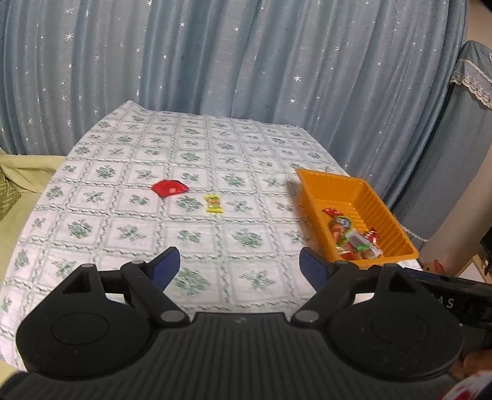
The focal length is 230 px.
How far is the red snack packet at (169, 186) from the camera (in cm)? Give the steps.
True size ≈ 6.3 cm
Edge pixels: (154, 191), (184, 183)
Size in pixels = √((184 − 154)² + (191 − 183)²) = 31 px
Distance from the camera = focal length × true size / size in pixels = 230 × 6.3 / 31 = 46.7 cm
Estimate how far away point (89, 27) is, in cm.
55.6
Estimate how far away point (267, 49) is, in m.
0.793
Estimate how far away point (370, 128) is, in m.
1.121
